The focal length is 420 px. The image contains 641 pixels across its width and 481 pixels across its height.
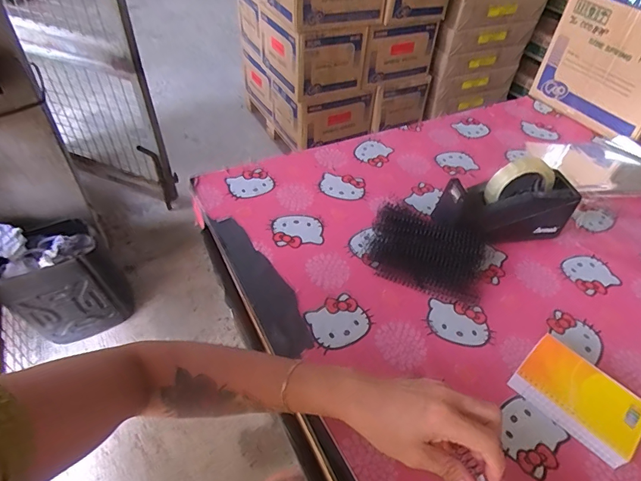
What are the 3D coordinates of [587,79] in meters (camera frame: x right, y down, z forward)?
(0.618, -0.372, 0.937)

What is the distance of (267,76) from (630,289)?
2.018 meters

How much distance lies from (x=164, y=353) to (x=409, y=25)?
209.7 centimetres

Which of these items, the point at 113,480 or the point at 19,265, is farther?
the point at 19,265

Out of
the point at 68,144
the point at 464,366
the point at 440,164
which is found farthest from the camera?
the point at 68,144

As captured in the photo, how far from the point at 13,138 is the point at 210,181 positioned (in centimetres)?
88.0

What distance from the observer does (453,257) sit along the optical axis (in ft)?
2.008

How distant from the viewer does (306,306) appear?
56.3 centimetres

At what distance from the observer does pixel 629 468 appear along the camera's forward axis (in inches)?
17.09

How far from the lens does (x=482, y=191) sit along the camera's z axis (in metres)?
0.645

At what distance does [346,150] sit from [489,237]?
341 millimetres

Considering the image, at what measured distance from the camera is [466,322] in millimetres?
560

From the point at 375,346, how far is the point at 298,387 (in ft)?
0.546

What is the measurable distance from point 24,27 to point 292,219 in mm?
1734

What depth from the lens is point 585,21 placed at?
2.950 ft

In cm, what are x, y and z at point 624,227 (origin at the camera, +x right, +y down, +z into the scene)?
(54.1, -2.3, 71.8)

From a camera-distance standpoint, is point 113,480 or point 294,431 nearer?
point 294,431

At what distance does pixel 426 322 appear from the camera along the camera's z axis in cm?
55.5

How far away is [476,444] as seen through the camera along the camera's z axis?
0.333 metres

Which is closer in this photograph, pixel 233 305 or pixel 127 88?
pixel 233 305

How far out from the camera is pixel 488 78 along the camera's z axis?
8.288 feet

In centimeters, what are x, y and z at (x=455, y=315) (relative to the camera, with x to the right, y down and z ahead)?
(18.7, 10.3, 56.6)

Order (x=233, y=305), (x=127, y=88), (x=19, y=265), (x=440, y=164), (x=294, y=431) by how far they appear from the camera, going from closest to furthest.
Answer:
(x=294, y=431) → (x=233, y=305) → (x=440, y=164) → (x=19, y=265) → (x=127, y=88)
